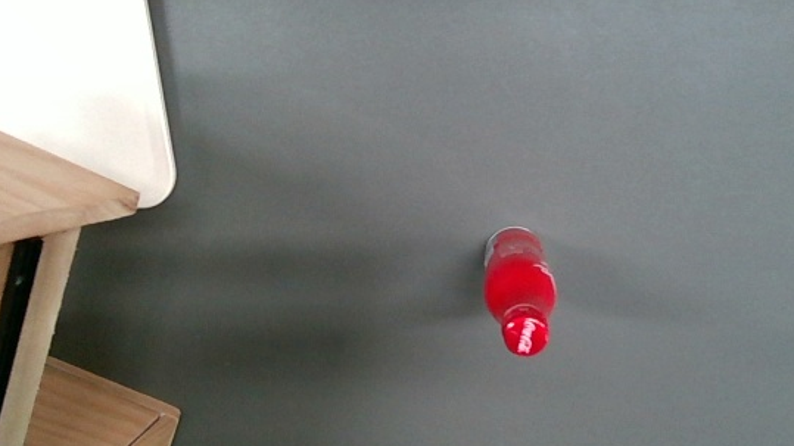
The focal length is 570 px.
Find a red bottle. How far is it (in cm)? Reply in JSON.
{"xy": [520, 283], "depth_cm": 39.0}
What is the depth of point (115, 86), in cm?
49.3
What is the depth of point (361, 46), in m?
0.476
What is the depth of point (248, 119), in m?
0.499
